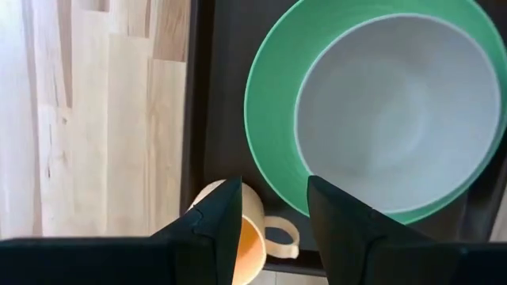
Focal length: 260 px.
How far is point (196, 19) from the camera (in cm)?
26.1
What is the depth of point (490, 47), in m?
0.237
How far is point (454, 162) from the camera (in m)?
0.234
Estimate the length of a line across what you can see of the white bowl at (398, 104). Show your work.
Real size ≈ 16.6 cm
Edges: (315, 61), (484, 156)
Apparent size = √((484 − 315)² + (156 − 61)²) = 194 px
